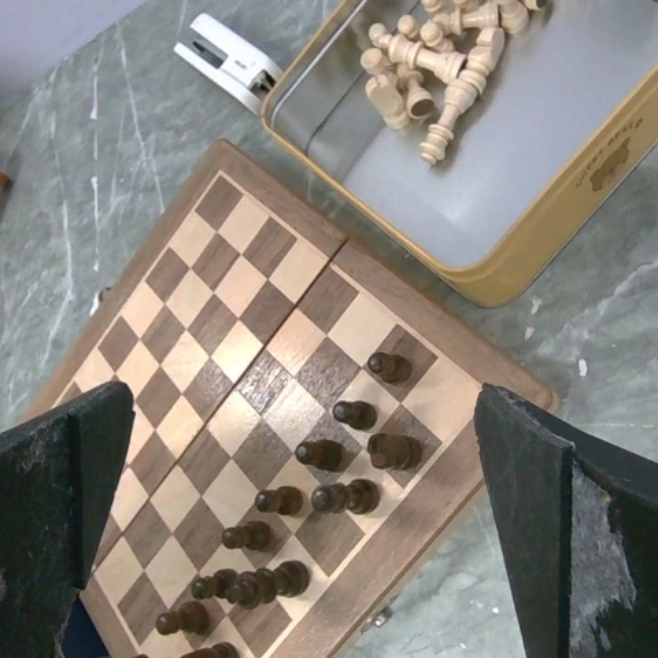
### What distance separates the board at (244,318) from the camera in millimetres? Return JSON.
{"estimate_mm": 369}

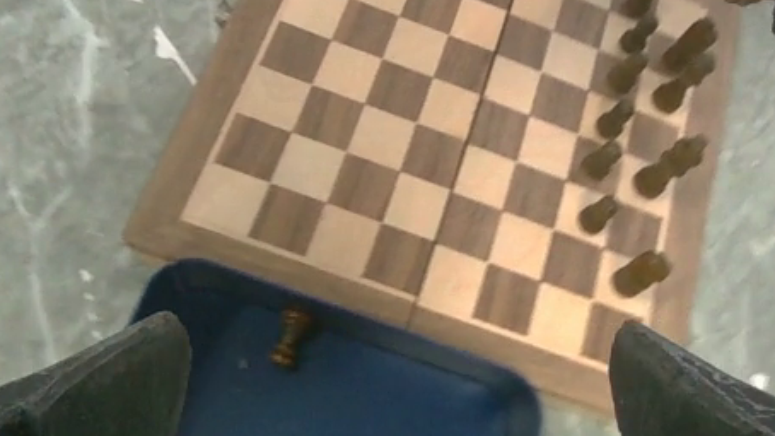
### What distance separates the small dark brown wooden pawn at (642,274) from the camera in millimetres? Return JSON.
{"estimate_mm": 371}

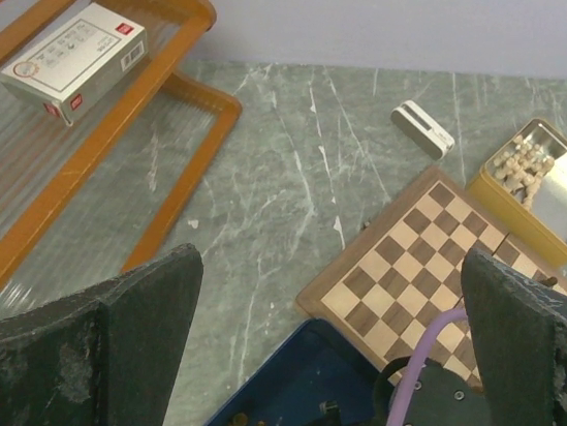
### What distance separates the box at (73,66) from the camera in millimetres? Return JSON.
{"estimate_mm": 372}

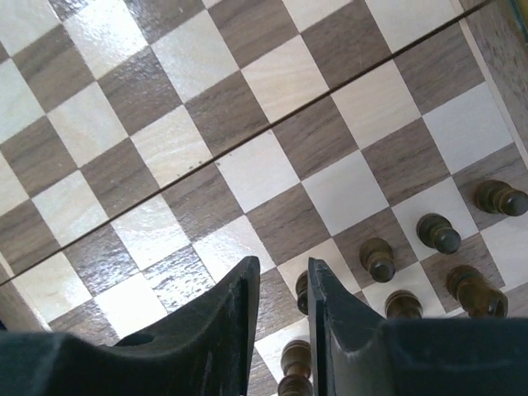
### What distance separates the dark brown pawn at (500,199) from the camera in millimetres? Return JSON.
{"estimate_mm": 159}

